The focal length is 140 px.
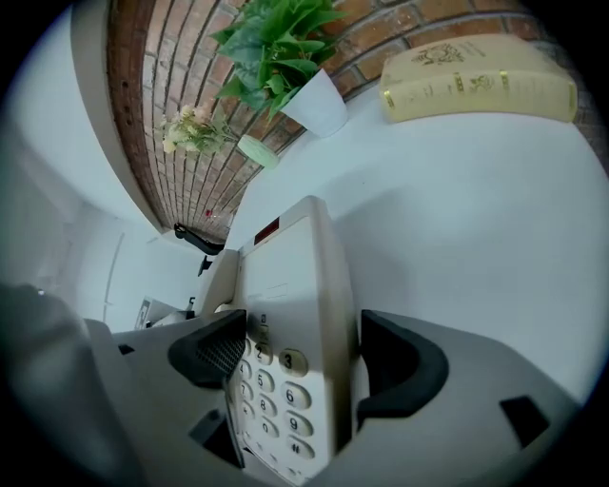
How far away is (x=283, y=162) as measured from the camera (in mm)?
371

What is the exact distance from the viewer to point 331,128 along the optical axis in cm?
22.3

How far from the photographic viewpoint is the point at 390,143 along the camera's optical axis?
134 mm

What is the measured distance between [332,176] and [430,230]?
145 millimetres

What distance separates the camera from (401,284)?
0.09 m

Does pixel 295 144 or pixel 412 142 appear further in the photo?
pixel 295 144

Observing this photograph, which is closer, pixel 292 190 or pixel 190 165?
pixel 292 190

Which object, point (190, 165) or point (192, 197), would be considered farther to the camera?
point (192, 197)

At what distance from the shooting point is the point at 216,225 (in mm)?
1322

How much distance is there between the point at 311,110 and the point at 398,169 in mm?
178

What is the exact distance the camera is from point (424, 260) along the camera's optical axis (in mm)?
86

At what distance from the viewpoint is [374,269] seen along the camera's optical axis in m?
0.11

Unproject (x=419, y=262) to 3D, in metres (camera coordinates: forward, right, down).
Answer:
(0.088, 0.085, 0.015)

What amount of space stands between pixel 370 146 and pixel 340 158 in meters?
0.05

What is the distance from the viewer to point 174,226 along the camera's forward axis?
150.0 cm

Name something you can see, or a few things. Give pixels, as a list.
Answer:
- keypad (275, 386)

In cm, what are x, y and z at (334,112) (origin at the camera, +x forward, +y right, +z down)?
(19.7, 5.5, -22.5)

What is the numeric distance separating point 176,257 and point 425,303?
2.95 meters
